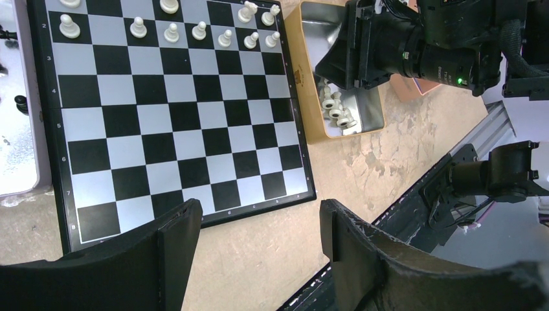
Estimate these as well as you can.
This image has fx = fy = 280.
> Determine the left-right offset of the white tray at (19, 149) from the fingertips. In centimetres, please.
22.8cm to the left
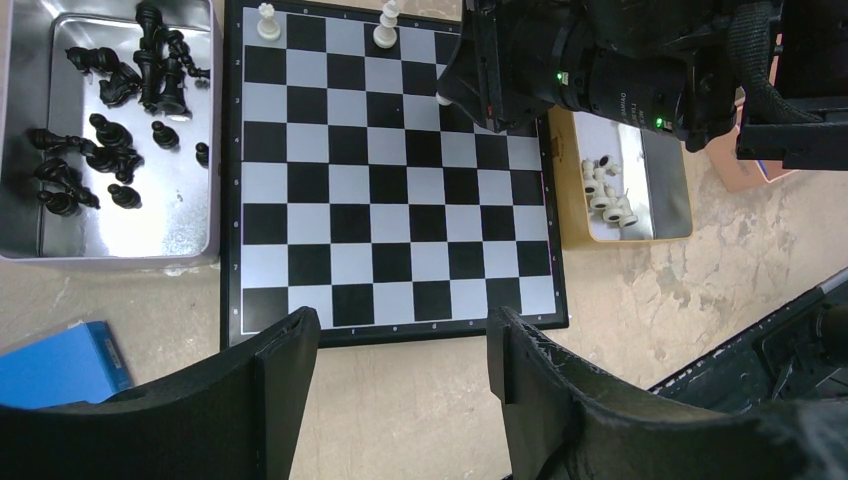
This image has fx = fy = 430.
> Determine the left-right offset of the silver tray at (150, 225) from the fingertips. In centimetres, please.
19.5cm to the left
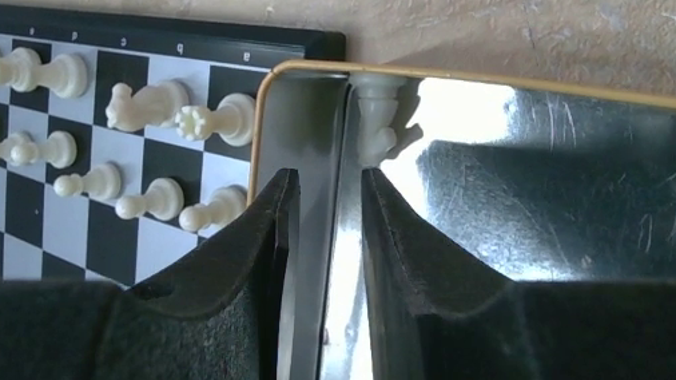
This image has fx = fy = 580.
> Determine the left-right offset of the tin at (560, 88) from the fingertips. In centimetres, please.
5.9cm to the right
